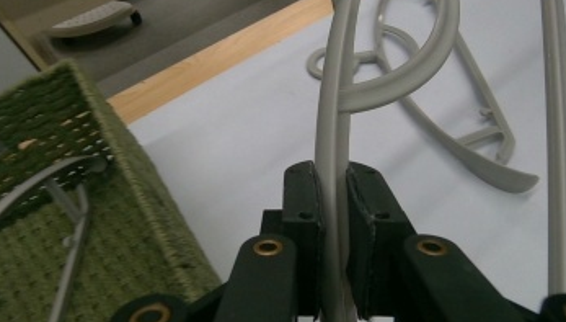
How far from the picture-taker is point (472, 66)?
1.273ft

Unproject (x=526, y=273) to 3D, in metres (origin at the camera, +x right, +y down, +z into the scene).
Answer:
(0.182, 0.084, 0.255)

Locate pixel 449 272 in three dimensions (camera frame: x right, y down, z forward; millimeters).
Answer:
(30, 20, 61)

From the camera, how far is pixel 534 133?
33.1cm

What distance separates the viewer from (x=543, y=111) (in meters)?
0.345

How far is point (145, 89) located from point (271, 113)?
18.7cm

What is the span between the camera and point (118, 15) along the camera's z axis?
1661 mm

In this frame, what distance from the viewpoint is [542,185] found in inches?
11.69

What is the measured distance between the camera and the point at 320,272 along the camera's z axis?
0.083 m

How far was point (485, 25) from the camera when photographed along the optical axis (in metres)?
0.441

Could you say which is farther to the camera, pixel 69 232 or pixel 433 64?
pixel 69 232

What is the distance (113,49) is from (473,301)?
1835 millimetres

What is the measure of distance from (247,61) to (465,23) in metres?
0.284

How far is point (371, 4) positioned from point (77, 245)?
46.5 cm

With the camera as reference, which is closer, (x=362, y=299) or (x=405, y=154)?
(x=362, y=299)

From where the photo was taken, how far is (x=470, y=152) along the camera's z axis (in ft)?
1.012

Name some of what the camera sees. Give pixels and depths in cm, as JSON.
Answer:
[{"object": "basket", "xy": [36, 228], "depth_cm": 33.8}]

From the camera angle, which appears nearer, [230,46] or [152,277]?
[152,277]
